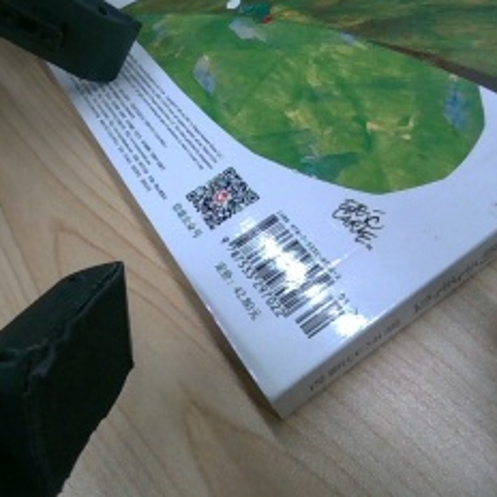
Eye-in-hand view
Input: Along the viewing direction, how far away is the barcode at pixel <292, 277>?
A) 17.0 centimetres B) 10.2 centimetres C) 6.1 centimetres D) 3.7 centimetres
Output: B) 10.2 centimetres
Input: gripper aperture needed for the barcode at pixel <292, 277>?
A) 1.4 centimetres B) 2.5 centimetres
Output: A) 1.4 centimetres
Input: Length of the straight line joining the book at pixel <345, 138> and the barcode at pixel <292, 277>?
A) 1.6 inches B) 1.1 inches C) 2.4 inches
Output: A) 1.6 inches
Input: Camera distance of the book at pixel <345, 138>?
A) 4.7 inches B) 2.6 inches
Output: A) 4.7 inches
